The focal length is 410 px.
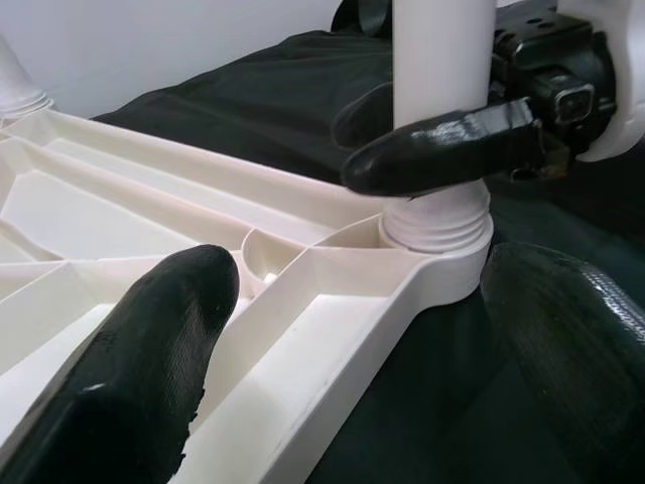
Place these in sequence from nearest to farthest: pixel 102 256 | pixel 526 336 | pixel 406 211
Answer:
pixel 526 336 < pixel 406 211 < pixel 102 256

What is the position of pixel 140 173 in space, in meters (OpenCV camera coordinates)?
(-0.146, -0.052, 0.320)

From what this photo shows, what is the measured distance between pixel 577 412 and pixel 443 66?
12.5cm

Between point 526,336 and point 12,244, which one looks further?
point 12,244

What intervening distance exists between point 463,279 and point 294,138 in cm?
20.9

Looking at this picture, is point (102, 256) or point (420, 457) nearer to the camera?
point (420, 457)

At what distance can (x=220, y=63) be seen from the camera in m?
0.564

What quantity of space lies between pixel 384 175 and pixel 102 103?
43.8 centimetres

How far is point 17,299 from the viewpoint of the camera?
0.189 meters

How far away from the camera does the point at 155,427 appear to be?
63 millimetres

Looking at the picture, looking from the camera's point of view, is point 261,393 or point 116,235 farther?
point 116,235

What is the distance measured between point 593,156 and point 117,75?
49.0 cm

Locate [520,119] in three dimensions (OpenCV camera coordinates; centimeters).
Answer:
(6.9, -4.4, 14.8)

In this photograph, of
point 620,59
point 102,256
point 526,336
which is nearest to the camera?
point 526,336

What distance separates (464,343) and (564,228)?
10.7 centimetres

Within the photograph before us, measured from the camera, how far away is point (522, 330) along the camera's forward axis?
84mm

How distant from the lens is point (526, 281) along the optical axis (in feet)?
0.269

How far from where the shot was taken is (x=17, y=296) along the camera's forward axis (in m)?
0.189

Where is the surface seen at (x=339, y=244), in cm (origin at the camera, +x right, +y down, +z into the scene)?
(0.6, 0.2, 21.4)

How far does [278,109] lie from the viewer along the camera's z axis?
0.407 m

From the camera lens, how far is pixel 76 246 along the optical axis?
0.848 ft

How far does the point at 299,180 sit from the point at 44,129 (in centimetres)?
29.3

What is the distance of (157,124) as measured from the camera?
41.9 cm
